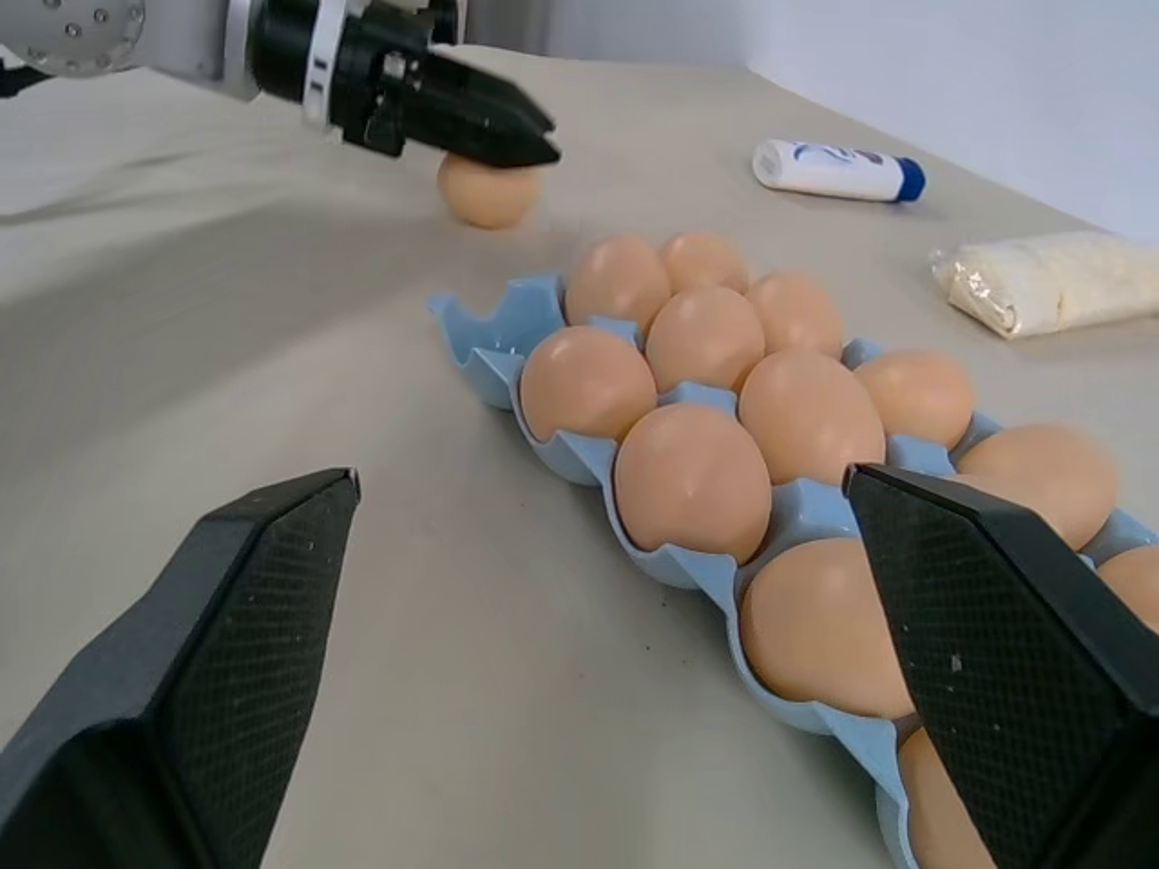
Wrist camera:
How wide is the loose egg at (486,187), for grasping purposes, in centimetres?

About 3.0 cm.

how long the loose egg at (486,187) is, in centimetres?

About 4.9 cm.

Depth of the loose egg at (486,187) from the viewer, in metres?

About 0.356 m.

